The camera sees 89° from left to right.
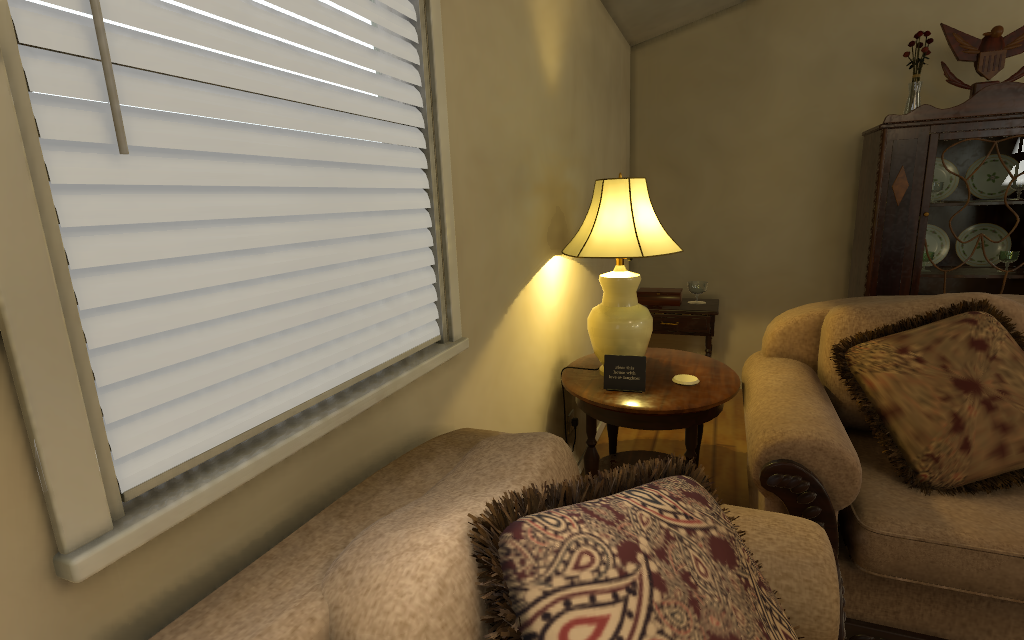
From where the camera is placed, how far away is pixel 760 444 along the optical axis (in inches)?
53.77

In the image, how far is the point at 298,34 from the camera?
30.44 inches

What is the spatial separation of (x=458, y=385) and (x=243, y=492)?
2.051ft

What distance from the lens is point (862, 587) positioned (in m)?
1.334

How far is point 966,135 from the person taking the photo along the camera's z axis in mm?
2454

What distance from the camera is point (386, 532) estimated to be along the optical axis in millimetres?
646

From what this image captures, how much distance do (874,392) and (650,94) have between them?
2.408 metres

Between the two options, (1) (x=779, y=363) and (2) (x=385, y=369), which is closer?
(2) (x=385, y=369)

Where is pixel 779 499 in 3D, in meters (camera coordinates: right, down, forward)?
(0.687, 0.461, 1.348)

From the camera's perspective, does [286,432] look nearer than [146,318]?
No

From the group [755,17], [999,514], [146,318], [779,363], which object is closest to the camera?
[146,318]

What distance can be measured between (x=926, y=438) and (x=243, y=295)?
1644 millimetres

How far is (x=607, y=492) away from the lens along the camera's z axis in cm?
77.5

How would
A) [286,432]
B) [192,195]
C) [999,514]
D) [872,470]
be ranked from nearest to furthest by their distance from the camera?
[192,195] < [286,432] < [999,514] < [872,470]

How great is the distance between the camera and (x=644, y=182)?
1784 mm

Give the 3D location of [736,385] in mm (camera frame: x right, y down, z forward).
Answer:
(769, 224, 1798)

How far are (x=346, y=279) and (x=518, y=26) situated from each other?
3.504 ft

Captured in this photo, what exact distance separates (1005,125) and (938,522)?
217.1 cm

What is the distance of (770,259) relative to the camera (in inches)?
127.09

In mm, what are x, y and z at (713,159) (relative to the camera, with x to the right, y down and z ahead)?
(1237, -985, 3222)

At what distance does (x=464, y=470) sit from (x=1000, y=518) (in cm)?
132.5

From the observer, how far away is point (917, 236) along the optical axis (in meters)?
2.609

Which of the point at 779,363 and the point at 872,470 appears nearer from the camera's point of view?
the point at 872,470
